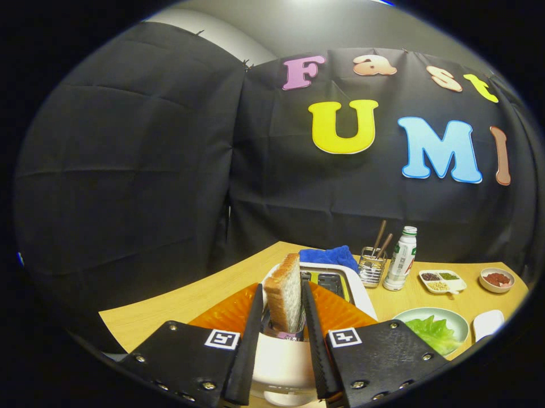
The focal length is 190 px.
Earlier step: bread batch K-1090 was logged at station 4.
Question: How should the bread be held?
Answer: Gently, without squashing it.

Question: the wooden table at pixel (165, 311) further from lens than the white bottle at pixel (402, 258)
Answer yes or no.
Answer: no

Question: Pick the nearer of the point at (348, 330) and the blue cloth at pixel (327, 256).
Answer: The point at (348, 330), it seems.

Question: depth from camera for the spot at pixel (225, 311)
I need it in m.
Answer: It's roughly 0.092 m from the lens.

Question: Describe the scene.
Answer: A gripper holds a slice of bread over a light wooden table with a bottle, a blue cloth, a wire holder and dishes of food, including green leaves. Behind the table hangs a black curtain decorated with large colourful letters.

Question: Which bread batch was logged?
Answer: The logged bread batch was K-1090.

Question: Please tell me the depth of the spot at pixel (353, 289) as seen from the camera. I need it in m.
Answer: Somewhere near 0.170 m.

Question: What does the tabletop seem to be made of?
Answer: It seems to be made of light-coloured wood.

